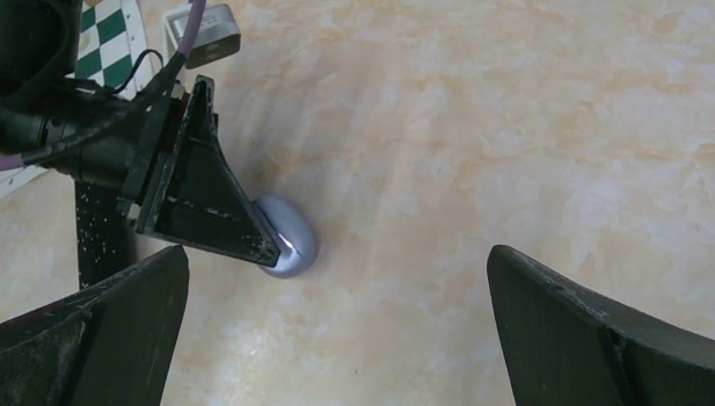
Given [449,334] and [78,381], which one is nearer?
[78,381]

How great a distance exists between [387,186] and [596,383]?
29.6cm

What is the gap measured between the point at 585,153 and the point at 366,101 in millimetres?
172

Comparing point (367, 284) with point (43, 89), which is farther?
point (367, 284)

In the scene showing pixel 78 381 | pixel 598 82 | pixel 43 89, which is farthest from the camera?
pixel 598 82

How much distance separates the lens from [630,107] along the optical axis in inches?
13.50

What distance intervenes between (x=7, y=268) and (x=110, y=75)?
8.60 inches

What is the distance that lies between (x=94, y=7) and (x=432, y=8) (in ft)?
1.37

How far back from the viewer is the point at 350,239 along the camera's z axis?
1.226 ft

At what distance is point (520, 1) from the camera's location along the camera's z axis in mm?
402

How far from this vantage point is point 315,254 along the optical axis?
371 millimetres

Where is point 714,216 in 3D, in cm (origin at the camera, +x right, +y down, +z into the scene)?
(21.6, 0.8, 30.3)

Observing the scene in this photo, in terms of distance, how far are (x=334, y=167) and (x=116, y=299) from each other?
0.30 m

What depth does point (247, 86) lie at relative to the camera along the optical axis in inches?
18.20

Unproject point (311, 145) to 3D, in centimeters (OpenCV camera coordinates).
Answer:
(-3.9, -4.8, 41.6)

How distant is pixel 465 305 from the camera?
1.086 ft

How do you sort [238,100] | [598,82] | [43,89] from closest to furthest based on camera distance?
[43,89]
[598,82]
[238,100]

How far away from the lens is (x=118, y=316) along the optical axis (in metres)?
0.10

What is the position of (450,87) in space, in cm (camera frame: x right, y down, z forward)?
(7.3, -9.1, 39.3)

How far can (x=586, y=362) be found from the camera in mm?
90

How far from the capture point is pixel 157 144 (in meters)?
0.29

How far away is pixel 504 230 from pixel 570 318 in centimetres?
25.1
